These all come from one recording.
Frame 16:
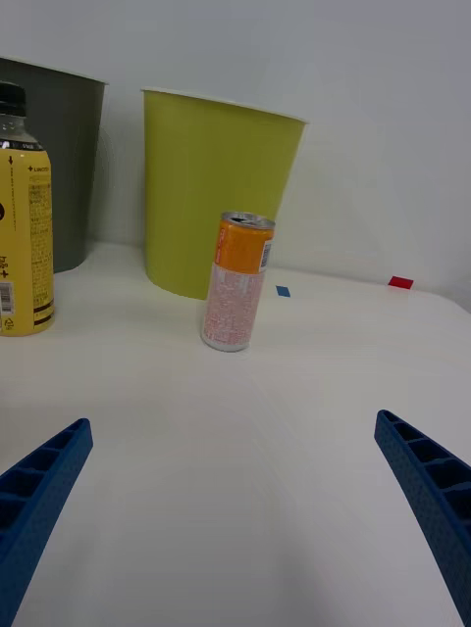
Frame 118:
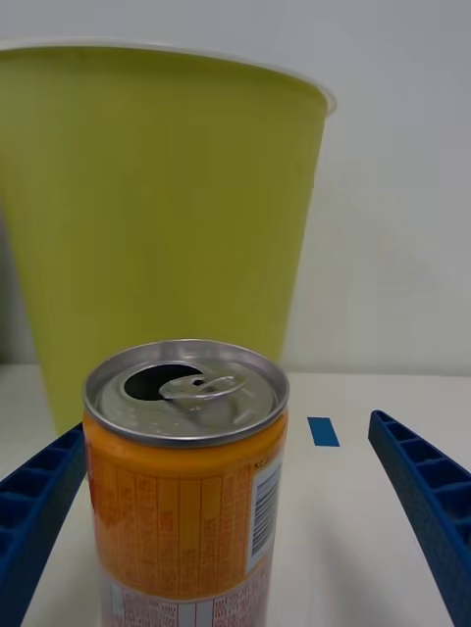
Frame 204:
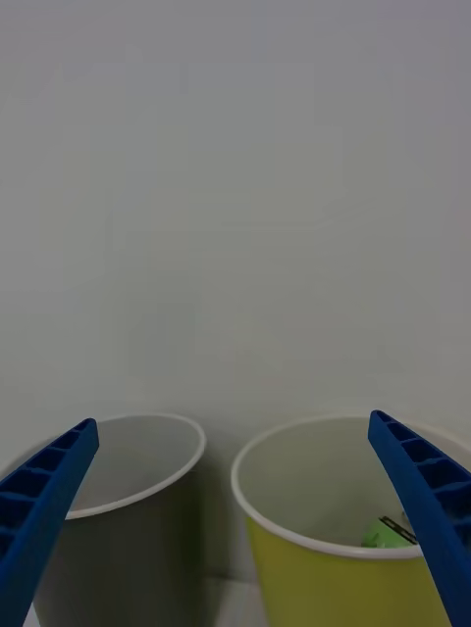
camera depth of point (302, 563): 24.0 centimeters
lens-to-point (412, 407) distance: 37.5 centimeters
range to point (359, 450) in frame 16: 30.2 centimeters
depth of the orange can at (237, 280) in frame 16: 35.7 centimeters
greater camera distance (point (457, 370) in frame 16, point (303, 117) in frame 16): point (303, 117) in frame 16
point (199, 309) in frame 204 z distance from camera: 43.5 centimeters
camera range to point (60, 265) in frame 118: 18.2 centimeters
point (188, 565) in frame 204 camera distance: 35.6 centimeters
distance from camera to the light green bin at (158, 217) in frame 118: 16.6 centimeters
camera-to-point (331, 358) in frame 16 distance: 42.3 centimeters
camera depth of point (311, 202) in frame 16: 61.8 centimeters
